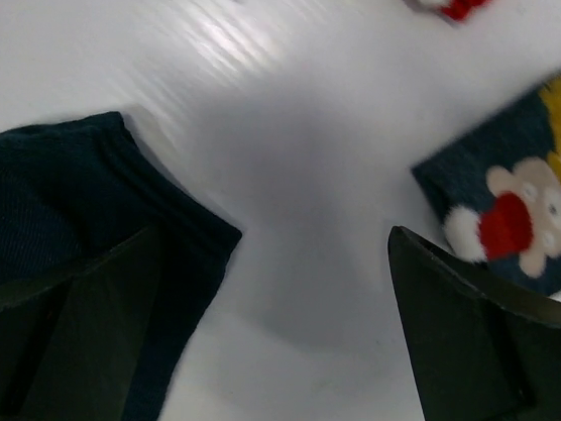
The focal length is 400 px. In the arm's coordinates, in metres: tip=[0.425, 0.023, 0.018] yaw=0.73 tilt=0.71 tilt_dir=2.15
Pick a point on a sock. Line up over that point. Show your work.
Sock: pixel (521, 193)
Going straight down, the gripper lands at: (274, 227)
Offset right in the image ~ 0.093 m
Offset up in the image ~ 0.016 m
Image right, in the arm's axes = (cos(yaw), sin(yaw)) = (cos(0.73), sin(0.73)) = (0.745, 0.667)
Image up, in the arm's axes = (-sin(yaw), cos(yaw)) = (-0.667, 0.745)
Move = offset right * image right + offset up * image up = 0.093 * (0.745, 0.667) + 0.016 * (-0.667, 0.745) = (0.059, 0.074) m
New position = tip + move = (0.425, 0.023) + (0.059, 0.074) = (0.484, 0.097) m
Length of the move = sqrt(0.059**2 + 0.074**2) = 0.095 m
Lined up before moving (within 0.02 m)? 0.095 >= 0.02, so no
